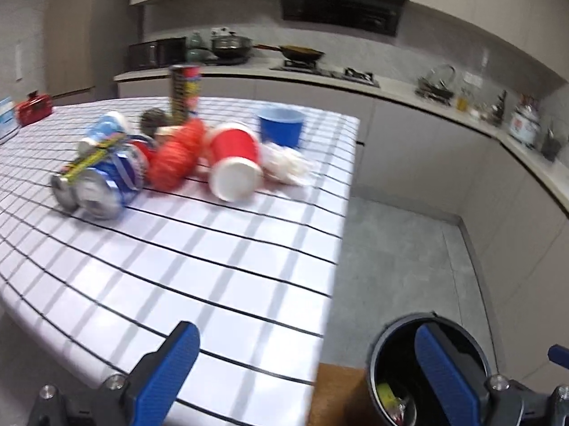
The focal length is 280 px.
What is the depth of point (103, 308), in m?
0.161
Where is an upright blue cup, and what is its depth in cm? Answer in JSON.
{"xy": [280, 124], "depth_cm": 34.9}
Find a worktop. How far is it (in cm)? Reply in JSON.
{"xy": [205, 256], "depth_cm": 21.3}
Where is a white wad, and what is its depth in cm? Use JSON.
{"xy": [290, 164], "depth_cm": 29.3}
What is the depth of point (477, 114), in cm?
140.9
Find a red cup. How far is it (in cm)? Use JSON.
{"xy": [234, 162], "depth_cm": 24.4}
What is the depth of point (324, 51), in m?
1.587
